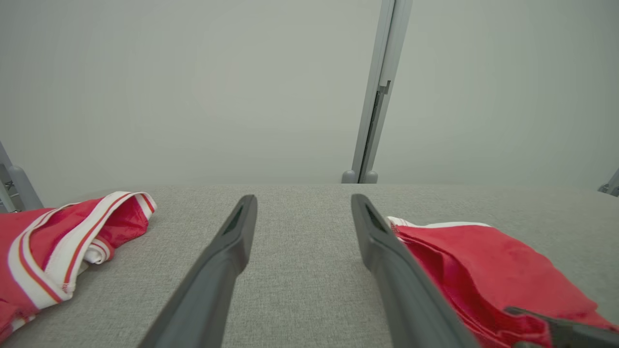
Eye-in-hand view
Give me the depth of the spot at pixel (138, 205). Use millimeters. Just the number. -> 261
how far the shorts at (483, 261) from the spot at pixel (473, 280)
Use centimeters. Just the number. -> 3.7
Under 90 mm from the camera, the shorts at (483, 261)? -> No
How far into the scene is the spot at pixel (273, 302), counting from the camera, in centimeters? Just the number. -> 19.6
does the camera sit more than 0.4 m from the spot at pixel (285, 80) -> Yes
